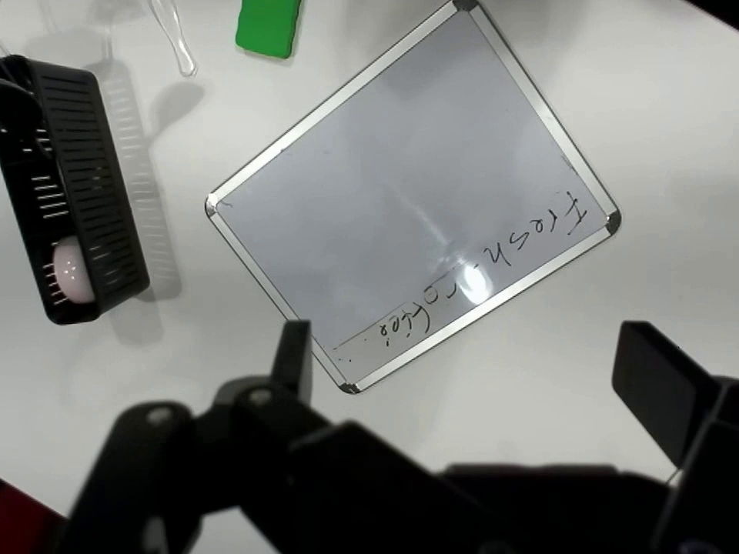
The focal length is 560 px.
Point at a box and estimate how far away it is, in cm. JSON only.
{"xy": [97, 185], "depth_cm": 60.6}
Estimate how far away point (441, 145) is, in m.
0.582
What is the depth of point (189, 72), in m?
0.609
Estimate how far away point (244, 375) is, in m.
0.685
